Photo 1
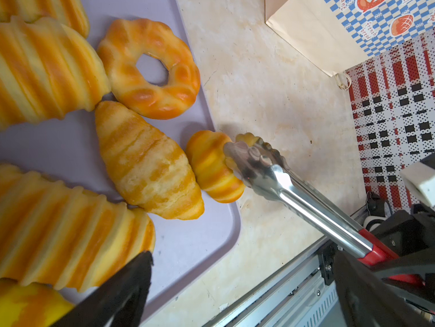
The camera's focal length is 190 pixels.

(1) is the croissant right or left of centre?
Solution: left
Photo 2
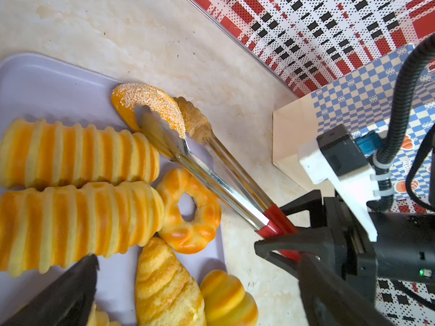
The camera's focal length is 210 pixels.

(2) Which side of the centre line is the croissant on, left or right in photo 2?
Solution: left
